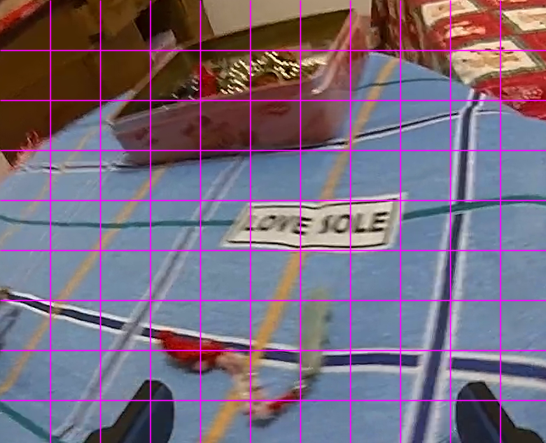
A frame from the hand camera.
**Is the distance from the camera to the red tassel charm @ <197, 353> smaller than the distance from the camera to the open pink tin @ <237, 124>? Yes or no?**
yes

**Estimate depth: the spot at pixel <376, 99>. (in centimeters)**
around 30.6 cm

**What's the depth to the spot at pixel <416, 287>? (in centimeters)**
around 17.0 cm

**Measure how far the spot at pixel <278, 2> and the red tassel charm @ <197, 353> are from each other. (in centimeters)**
around 227.0 cm

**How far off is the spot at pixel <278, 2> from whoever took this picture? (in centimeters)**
around 208.7 cm

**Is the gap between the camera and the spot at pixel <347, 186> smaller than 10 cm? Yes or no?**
no

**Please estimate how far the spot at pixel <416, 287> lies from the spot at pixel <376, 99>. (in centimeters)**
around 18.1 cm

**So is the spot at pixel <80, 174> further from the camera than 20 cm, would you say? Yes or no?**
yes

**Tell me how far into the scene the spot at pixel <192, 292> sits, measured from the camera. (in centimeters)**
around 22.6 cm

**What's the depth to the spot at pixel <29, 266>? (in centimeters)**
around 31.3 cm

